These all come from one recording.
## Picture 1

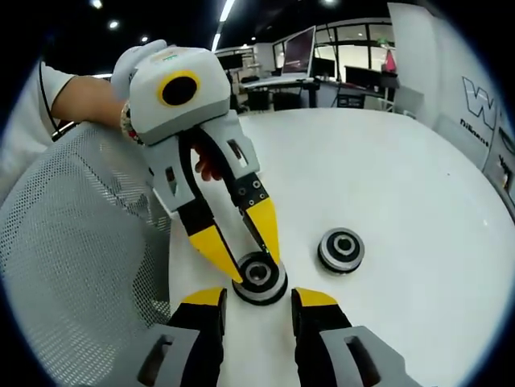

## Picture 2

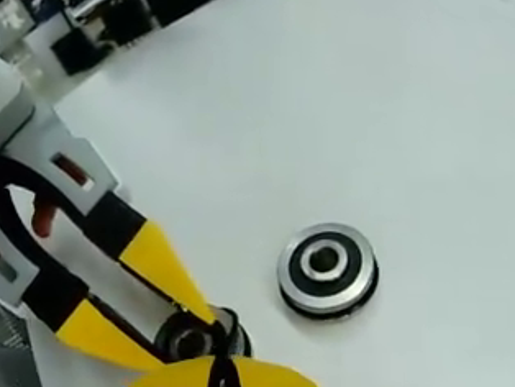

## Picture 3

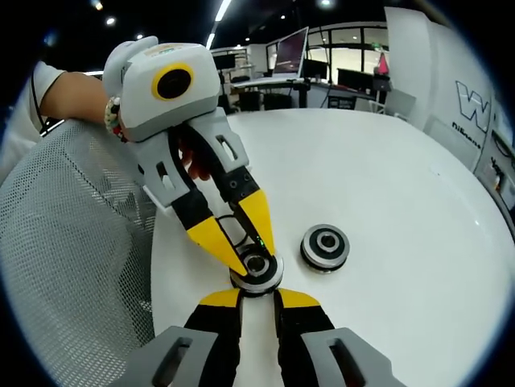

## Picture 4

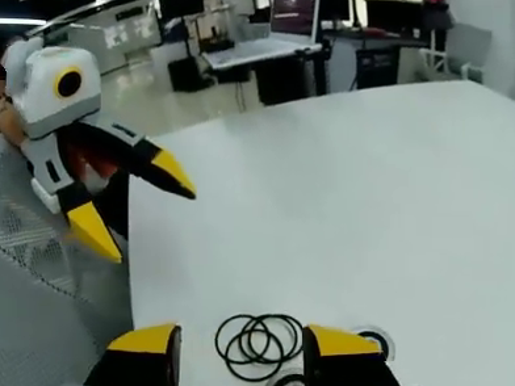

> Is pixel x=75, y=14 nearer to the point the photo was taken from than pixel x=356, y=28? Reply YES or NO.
NO
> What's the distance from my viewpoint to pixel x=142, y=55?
Pixel x=142, y=55 sits about 3665 millimetres away.
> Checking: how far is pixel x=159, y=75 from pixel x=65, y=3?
Around 2523 millimetres, point to point.
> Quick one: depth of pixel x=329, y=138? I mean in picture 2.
I'd estimate 220 millimetres.
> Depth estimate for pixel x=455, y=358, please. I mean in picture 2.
113 millimetres.
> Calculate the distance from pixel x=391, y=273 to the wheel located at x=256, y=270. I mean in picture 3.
Just about 134 millimetres.
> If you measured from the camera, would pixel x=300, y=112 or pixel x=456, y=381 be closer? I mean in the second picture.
Pixel x=456, y=381 is nearer.
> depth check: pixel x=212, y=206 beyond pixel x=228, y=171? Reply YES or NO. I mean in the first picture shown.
YES
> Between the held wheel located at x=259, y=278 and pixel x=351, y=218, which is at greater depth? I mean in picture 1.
I'd go with pixel x=351, y=218.
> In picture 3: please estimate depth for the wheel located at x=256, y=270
I'd say 121 millimetres.
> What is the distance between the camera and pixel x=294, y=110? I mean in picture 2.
Looks like 252 millimetres.
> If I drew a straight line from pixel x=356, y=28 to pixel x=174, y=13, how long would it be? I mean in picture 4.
About 1907 millimetres apart.
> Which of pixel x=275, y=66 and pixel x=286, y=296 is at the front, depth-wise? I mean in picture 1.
Pixel x=286, y=296 is closer to the camera.
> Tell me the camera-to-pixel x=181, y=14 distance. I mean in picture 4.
Its depth is about 2516 millimetres.
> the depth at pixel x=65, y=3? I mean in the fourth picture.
Depth: 2862 millimetres.
